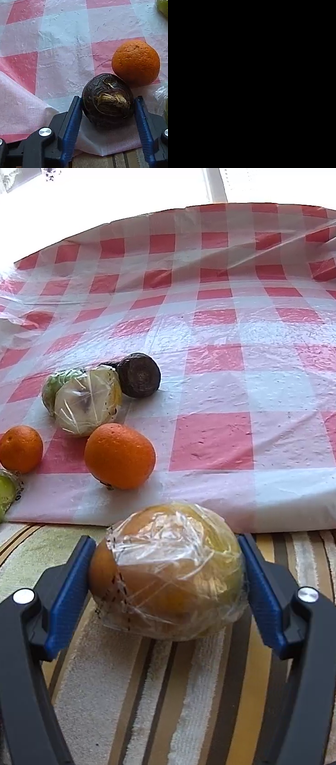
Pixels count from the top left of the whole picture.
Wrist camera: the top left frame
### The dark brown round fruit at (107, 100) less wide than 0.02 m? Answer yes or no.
No.

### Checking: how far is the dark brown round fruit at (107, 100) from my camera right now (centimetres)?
About 11.0 cm.

